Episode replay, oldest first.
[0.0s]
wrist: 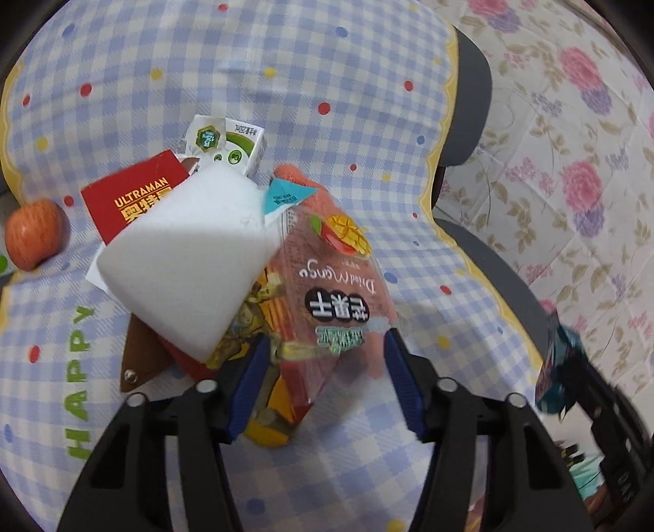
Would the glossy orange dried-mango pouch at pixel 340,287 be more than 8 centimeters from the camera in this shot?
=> yes
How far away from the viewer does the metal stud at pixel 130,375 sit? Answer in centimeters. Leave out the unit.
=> 9.0
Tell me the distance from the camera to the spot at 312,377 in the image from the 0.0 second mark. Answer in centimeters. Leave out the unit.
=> 13.5
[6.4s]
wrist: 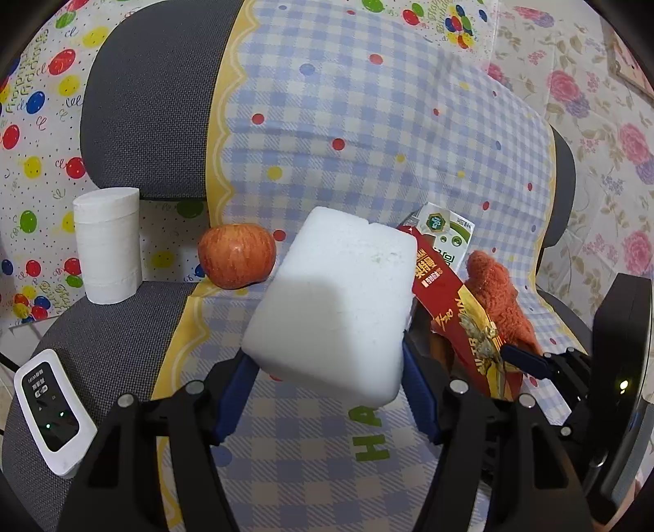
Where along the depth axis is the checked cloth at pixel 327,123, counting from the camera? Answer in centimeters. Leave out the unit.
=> 21.5
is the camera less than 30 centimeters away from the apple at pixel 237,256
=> yes
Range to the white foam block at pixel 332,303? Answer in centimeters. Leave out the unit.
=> 10.8
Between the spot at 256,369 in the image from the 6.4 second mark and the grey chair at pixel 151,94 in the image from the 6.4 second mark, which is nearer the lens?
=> spot at 256,369 in the image from the 6.4 second mark
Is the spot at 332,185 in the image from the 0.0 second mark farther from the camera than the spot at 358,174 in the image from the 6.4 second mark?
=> yes
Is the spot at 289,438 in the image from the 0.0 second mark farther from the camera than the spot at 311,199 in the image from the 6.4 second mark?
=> no
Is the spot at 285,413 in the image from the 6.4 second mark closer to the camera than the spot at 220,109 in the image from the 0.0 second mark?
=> yes
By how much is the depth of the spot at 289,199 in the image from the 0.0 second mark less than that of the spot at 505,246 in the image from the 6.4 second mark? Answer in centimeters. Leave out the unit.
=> 21.2
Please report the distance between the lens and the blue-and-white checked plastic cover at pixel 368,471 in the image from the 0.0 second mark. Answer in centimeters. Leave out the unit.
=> 10.5
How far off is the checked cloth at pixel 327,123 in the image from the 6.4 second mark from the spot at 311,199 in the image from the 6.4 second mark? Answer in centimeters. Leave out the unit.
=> 8.4
